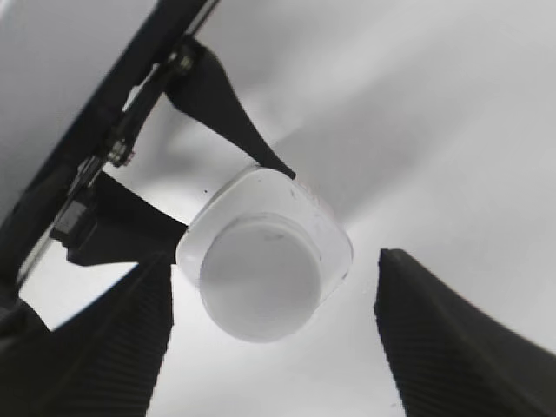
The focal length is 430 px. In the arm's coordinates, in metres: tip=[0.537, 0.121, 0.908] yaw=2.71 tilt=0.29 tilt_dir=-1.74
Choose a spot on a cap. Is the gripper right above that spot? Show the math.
Cap: at (258, 277)
Where the gripper would land: (278, 265)
Offset right in the picture ≈ -0.006 m
Offset up in the picture ≈ -0.003 m
Picture right, in the arm's axes = (cos(yaw), sin(yaw)) = (cos(2.71), sin(2.71)) = (-0.908, 0.418)
Picture up, in the arm's axes = (-sin(yaw), cos(yaw)) = (-0.418, -0.908)
Move = offset right × picture right + offset up × picture up = -0.006 × (-0.908, 0.418) + (-0.003) × (-0.418, -0.908) = (0.007, 0.000) m
New position = tip + move = (0.537, 0.121) + (0.007, 0.000) = (0.544, 0.121) m
Length of the move = √(0.007² + 0.000²) = 0.007 m
Lined up (within 0.02 m)? 0.007 < 0.02, so yes
